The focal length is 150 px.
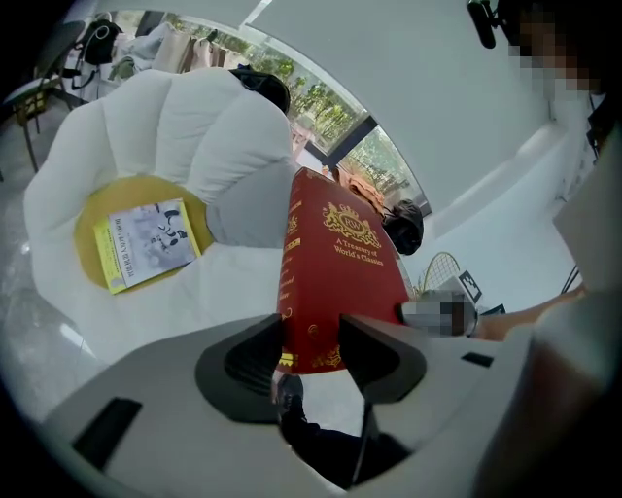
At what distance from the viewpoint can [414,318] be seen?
130 millimetres

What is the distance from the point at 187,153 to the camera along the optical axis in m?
0.309

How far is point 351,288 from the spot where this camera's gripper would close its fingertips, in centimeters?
3.3

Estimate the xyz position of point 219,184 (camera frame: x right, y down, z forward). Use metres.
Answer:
(-0.267, -0.183, 0.368)

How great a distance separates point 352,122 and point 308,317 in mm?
999

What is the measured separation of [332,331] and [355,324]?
0.100 ft

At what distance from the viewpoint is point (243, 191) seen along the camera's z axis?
0.360 metres

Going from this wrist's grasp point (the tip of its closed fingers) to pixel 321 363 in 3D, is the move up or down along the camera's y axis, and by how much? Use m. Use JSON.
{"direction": "down", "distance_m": 0.027}

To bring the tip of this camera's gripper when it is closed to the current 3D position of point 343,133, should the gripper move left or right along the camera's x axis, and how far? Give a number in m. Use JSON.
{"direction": "right", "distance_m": 0.185}

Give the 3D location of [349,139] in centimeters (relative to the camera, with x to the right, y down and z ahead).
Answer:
(21.8, -61.2, 71.1)

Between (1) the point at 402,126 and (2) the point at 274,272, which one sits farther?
(1) the point at 402,126

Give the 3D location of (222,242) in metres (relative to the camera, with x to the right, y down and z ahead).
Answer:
(-0.260, -0.013, 0.391)

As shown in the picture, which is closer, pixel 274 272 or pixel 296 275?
pixel 296 275

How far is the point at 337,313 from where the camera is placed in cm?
10.4

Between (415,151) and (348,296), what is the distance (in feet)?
3.347

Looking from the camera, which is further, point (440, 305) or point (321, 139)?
point (321, 139)

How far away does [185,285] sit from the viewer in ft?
0.923

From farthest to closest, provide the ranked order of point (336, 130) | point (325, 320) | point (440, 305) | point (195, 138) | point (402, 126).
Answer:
point (336, 130) → point (402, 126) → point (195, 138) → point (440, 305) → point (325, 320)

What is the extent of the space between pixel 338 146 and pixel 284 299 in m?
0.919

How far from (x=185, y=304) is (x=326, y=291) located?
348 mm

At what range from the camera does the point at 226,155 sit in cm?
32.5

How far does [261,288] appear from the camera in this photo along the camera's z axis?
33.2 centimetres

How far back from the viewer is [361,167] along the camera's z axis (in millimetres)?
1071

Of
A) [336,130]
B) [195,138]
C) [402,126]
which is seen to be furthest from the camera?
[336,130]

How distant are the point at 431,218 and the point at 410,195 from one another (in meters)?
0.305

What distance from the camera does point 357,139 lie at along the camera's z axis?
0.708 m

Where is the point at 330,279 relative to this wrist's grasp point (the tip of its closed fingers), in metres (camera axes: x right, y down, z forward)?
(0.008, -0.027, 0.004)
